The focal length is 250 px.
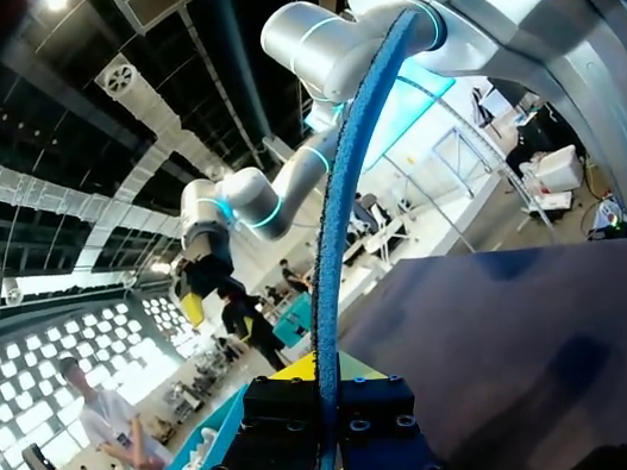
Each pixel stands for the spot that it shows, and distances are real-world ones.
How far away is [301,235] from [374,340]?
6045 mm

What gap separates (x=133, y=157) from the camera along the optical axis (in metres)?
3.766

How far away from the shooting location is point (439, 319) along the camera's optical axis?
1.329ft

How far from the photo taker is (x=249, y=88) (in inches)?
184.86

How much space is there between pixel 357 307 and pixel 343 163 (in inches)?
35.11

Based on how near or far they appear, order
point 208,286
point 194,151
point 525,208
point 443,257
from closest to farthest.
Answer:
point 208,286, point 443,257, point 525,208, point 194,151

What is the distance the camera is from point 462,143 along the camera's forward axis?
8.807 feet

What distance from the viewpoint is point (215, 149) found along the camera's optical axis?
5.850 m

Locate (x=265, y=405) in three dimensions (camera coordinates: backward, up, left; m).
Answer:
(-0.068, -0.055, 0.017)

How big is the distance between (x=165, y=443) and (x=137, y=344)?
2884 millimetres

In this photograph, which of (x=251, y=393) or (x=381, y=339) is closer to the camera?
(x=251, y=393)

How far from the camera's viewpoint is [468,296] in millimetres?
381

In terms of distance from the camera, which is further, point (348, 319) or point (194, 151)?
point (194, 151)

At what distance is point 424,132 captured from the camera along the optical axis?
2917 mm

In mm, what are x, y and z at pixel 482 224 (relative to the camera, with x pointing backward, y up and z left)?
(-2227, 150, -1771)

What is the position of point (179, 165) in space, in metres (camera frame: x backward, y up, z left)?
(-5.354, 1.727, 3.270)

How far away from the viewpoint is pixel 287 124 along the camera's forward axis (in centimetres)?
671.6

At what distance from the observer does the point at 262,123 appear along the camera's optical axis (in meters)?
5.911

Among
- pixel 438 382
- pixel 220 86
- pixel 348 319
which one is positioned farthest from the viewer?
pixel 220 86

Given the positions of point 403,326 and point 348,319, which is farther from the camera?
point 348,319

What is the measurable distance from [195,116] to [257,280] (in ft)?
14.716

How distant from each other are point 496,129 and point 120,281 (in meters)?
8.853

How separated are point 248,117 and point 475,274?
6.399 meters
